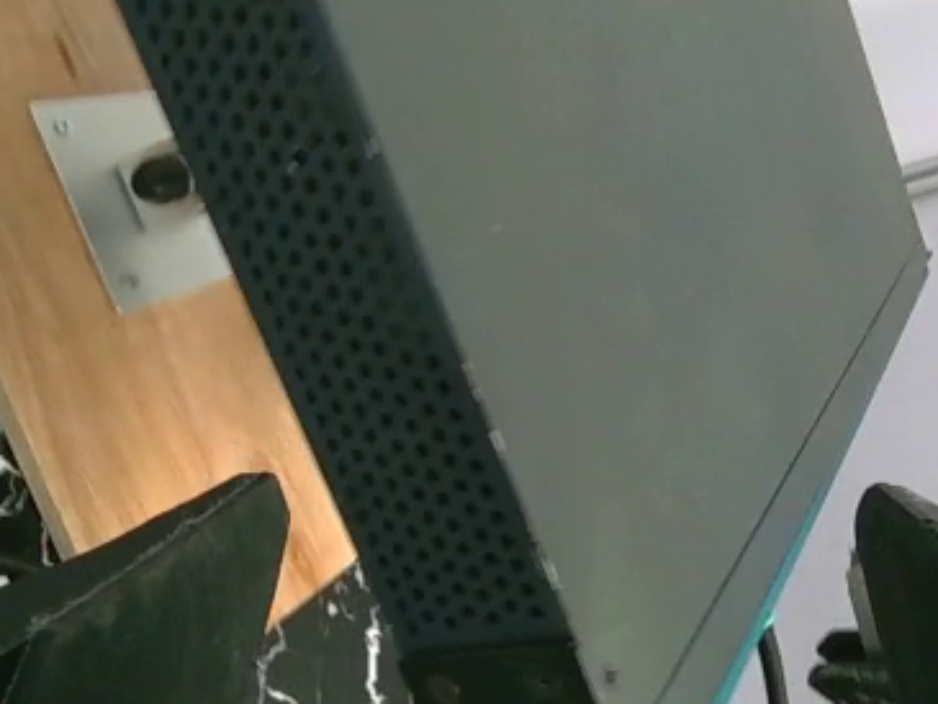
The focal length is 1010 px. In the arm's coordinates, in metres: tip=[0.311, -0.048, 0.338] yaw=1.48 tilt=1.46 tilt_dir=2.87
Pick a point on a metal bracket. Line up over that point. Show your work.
Metal bracket: at (158, 253)
Going straight down, the gripper lands at: (453, 519)
Error right in the image ≈ 0.120 m, after correcting for the viewing angle (in raw pixels, the point is left of the landing spot)
Error up in the image ≈ 0.224 m
Image right, in the arm's axes = (cos(yaw), sin(yaw)) = (cos(1.48), sin(1.48)) = (0.091, 0.996)
Image up, in the arm's axes = (-sin(yaw), cos(yaw)) = (-0.996, 0.091)
Move = error right × image right + error up × image up = 0.120 × (0.091, 0.996) + 0.224 × (-0.996, 0.091) = (-0.212, 0.140) m
Goal = tip + move = (0.311, -0.048) + (-0.212, 0.140) = (0.099, 0.092) m
Distance to move = √((-0.212)² + 0.140²) = 0.254 m
Already lined up (within 0.02 m)? 0.254 ≥ 0.02, so no
